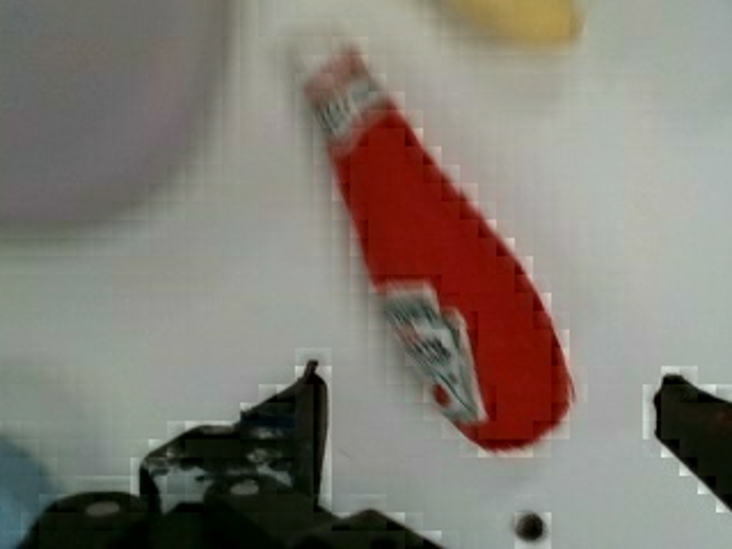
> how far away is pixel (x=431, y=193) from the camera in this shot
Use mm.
~348 mm.
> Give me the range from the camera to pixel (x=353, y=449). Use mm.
~361 mm.
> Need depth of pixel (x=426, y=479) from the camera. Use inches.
~14.2 in.
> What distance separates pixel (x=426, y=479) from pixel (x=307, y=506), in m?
~0.278 m.
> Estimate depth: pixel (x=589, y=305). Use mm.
~364 mm.
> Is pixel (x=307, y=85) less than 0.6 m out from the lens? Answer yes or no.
Yes.
